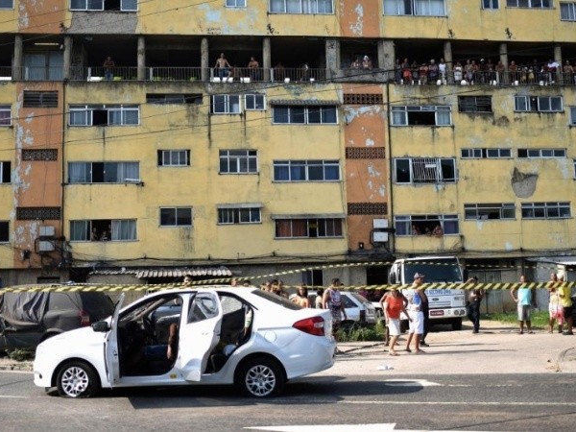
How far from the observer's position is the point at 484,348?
16.9 m

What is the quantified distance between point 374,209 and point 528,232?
29.3 ft

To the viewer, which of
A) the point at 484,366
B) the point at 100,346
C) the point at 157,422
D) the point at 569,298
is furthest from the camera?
the point at 569,298

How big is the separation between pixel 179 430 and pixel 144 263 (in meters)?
30.7

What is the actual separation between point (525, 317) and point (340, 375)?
11359 mm

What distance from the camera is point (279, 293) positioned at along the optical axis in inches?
677

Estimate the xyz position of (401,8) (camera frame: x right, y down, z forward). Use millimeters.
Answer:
(6626, -12116, 42296)

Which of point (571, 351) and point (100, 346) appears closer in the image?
point (100, 346)

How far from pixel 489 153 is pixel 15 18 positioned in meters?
27.4

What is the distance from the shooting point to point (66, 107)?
127 feet

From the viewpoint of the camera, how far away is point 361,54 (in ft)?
142

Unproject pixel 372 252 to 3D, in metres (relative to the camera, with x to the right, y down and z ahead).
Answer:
(4.55, 1.95, 39.34)

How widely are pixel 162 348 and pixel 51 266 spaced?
96.9 feet

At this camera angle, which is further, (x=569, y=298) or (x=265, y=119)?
(x=265, y=119)

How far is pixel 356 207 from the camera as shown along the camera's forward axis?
39821mm

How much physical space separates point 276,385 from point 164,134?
3056cm

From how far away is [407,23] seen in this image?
1659 inches

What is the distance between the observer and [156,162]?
38.8 meters

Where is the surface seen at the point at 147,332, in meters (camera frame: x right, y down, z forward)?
(-2.02, 1.67, 10.33)

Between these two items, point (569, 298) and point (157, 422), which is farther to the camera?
point (569, 298)

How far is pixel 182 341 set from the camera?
9719 mm

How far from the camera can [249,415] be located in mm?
8718

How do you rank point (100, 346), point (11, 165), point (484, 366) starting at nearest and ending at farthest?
point (100, 346) → point (484, 366) → point (11, 165)
